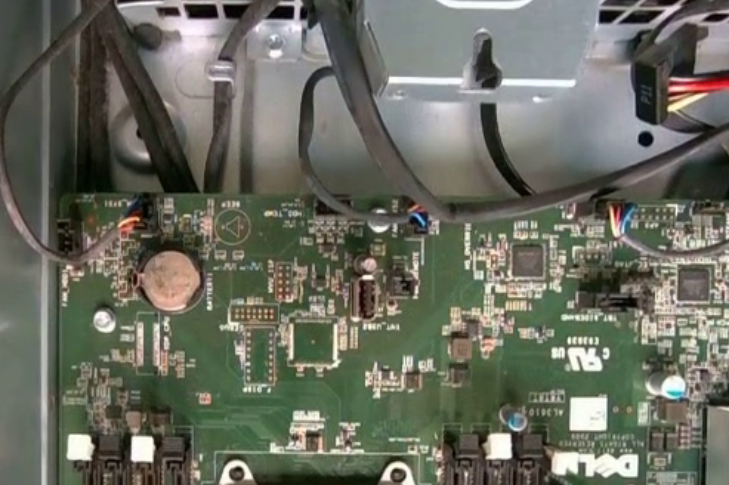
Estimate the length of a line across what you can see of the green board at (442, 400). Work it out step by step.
Actual size ≈ 22.8 cm
Endpoints: (60, 342), (703, 441)
Size in the image = √((703 − 60)² + (441 − 342)²) = 651 px
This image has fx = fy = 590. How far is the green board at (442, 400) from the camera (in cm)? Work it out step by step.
Distance = focal length × actual size ÷ size in the image = 590 × 22.8 ÷ 651 = 20.7 cm
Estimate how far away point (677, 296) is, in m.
0.201
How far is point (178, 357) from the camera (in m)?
0.203
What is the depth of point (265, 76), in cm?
21.5
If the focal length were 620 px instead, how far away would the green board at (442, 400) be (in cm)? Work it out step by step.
Distance = focal length × actual size ÷ size in the image = 620 × 22.8 ÷ 651 = 21.7 cm
